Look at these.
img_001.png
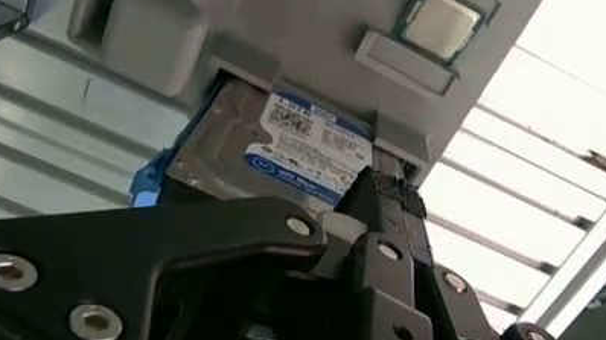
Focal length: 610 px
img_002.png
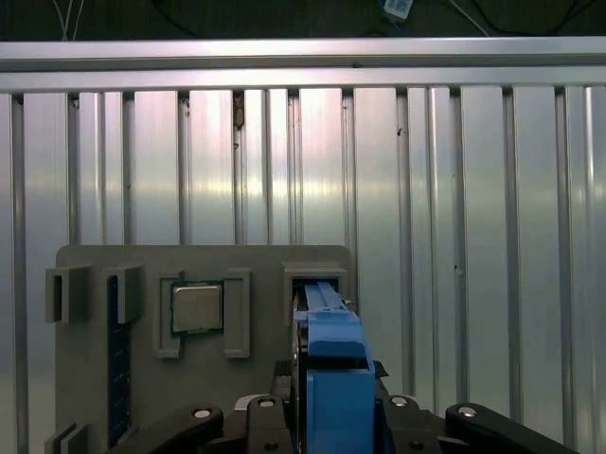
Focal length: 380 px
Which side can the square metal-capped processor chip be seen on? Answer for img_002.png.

Left.

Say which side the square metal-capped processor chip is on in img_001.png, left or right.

Right.

